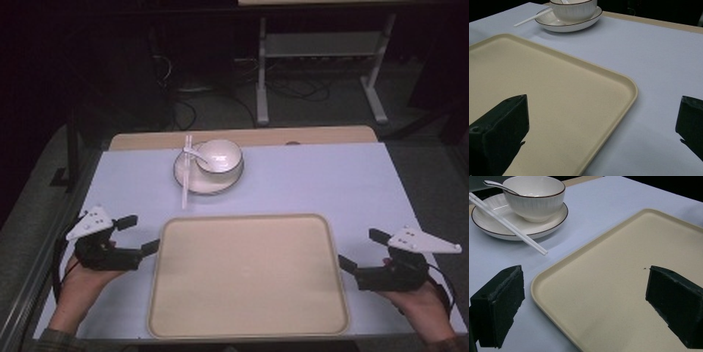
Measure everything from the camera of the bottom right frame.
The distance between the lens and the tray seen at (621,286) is 242 mm.
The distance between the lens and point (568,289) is 223 mm.
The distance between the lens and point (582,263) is 263 mm.
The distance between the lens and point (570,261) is 260 mm.
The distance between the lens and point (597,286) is 235 mm.
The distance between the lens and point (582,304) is 211 mm.
